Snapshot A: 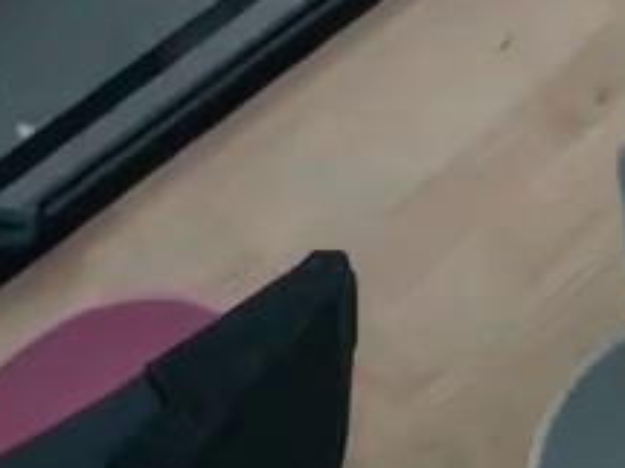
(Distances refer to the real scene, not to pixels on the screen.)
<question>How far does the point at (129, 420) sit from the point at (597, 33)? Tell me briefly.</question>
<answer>I'd say 0.477 meters.</answer>
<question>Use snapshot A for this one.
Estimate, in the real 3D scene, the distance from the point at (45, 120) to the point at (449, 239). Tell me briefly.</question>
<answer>Straight line: 1.480 meters.</answer>
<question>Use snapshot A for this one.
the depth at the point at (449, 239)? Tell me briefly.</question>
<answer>It's 0.458 meters away.</answer>
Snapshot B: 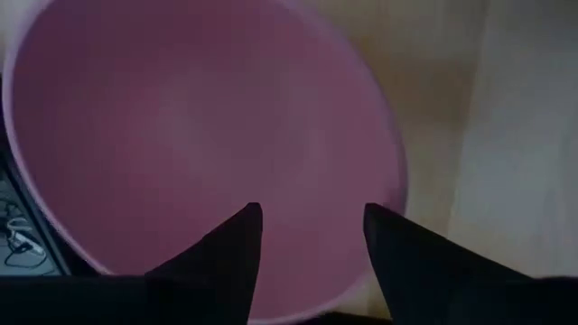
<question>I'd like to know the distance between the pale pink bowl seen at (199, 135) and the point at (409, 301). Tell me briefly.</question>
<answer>Approximately 0.129 meters.</answer>
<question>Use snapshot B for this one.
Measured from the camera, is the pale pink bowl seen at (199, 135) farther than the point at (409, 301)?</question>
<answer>yes</answer>
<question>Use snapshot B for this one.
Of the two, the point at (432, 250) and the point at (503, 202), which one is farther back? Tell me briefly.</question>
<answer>The point at (503, 202), by depth.</answer>
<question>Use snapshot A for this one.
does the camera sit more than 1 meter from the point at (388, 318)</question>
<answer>no</answer>
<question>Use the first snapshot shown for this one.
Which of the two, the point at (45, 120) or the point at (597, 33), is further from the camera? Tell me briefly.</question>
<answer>The point at (45, 120) is the more distant one.</answer>
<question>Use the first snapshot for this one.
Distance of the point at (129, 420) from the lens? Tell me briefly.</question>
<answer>Around 0.071 meters.</answer>
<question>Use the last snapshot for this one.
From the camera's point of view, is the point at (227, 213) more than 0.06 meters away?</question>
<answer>yes</answer>
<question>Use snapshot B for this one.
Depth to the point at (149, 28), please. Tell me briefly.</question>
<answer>That's 0.116 meters.</answer>
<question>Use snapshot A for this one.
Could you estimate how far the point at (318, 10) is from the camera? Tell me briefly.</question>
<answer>That's 0.558 meters.</answer>
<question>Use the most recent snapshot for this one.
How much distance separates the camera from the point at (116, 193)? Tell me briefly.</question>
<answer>Roughly 0.150 meters from the viewpoint.</answer>
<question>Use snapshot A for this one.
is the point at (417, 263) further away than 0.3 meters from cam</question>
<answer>yes</answer>
